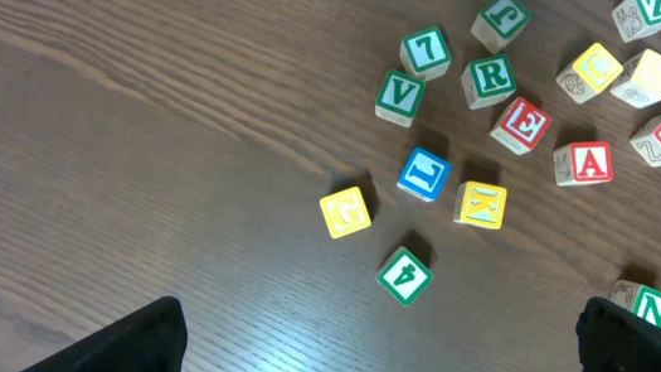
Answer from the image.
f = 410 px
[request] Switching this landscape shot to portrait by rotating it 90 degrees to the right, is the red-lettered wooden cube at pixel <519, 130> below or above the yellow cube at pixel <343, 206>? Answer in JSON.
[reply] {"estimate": "below"}
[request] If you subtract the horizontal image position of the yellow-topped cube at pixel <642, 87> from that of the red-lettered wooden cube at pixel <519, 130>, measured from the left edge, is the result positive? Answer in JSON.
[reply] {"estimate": "no"}
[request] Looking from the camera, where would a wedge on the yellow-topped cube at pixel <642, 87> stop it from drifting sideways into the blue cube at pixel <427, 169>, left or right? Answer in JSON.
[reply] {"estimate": "left"}
